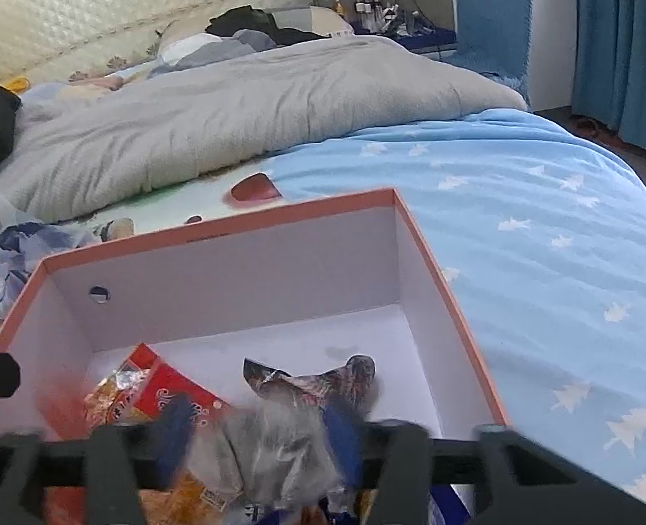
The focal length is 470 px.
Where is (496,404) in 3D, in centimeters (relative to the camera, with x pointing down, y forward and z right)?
(5.9, 18.4, 7.6)

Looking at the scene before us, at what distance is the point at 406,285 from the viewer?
1.222 ft

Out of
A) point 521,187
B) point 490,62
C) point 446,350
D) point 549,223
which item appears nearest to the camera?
point 446,350

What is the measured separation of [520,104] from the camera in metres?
0.728

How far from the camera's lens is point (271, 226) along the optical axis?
35.6cm

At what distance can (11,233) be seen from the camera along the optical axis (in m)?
0.415

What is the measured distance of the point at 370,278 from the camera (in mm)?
390

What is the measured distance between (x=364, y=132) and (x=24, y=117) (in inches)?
25.44

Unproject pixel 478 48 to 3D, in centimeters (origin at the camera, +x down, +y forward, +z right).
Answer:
(-76.8, 150.6, 58.2)

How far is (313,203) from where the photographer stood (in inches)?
13.81

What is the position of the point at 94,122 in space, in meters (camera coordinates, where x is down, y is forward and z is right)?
(-0.259, 0.745, -0.402)

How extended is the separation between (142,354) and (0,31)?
175.3 cm

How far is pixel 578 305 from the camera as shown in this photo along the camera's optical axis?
0.378 meters

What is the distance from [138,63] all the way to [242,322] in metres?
1.602

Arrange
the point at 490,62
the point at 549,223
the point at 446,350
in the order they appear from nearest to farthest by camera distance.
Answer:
the point at 446,350 < the point at 549,223 < the point at 490,62

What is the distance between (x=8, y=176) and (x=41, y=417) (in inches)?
19.60

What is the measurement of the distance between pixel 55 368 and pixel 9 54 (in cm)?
171.6

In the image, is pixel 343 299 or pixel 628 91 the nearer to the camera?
pixel 343 299

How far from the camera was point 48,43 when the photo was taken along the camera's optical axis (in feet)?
4.750

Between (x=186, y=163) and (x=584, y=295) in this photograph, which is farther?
(x=186, y=163)

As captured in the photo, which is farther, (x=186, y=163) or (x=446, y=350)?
(x=186, y=163)

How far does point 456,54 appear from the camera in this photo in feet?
5.194

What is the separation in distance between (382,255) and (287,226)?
81 mm
